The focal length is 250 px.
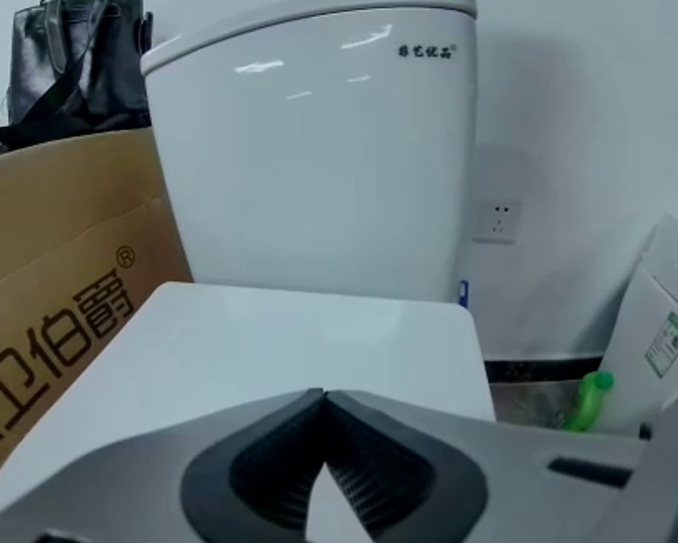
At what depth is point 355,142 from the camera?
209 millimetres

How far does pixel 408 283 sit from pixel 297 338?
133mm

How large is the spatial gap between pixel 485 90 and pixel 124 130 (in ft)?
1.85

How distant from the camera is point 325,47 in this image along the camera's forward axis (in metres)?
0.17

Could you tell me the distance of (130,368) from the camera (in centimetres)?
18.1

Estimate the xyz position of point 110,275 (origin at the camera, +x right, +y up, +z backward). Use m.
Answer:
(-0.326, -0.006, -0.282)

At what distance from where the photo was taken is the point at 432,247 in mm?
244

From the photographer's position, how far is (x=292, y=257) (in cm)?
27.6

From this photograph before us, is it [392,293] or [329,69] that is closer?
[329,69]

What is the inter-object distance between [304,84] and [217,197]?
0.494 ft

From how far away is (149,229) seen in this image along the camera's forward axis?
0.35 m

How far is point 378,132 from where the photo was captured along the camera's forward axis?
0.20 metres

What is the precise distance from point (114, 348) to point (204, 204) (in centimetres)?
18.8

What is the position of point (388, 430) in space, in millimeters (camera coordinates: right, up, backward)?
(16, -50, -71)

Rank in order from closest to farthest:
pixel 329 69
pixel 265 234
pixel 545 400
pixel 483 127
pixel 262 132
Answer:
pixel 329 69 < pixel 262 132 < pixel 265 234 < pixel 483 127 < pixel 545 400

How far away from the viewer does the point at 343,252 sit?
0.862ft

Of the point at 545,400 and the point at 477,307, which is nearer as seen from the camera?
the point at 477,307

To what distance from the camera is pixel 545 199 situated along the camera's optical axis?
0.38m

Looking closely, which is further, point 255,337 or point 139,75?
point 139,75

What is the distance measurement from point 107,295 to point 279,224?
279 mm

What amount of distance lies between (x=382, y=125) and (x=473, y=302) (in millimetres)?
437

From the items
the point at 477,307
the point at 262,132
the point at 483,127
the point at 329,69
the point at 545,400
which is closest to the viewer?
the point at 329,69

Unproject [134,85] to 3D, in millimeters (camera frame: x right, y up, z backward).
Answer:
(-335, 311, -283)
